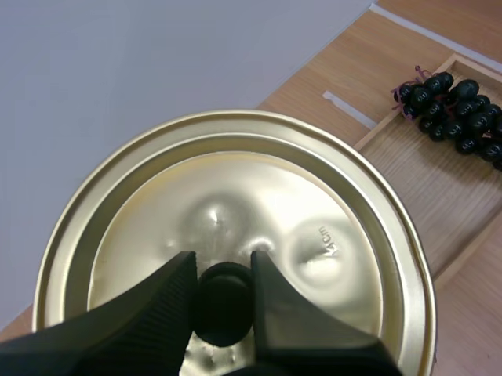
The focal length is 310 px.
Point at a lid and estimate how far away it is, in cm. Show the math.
Location: (223, 186)
Opposite edges: (65, 210), (423, 254)
Size in pixels = √((423 − 65)² + (254 − 210)²) = 361 px
Physical size ≈ 15.8 cm
Distance from the camera = focal length × physical size ÷ size in pixels = 310 × 15.8 ÷ 361 = 13.6 cm
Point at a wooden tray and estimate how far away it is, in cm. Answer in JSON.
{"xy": [449, 189], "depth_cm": 33.0}
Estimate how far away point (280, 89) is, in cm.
43.6
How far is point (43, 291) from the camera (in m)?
0.134
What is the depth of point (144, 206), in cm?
15.0
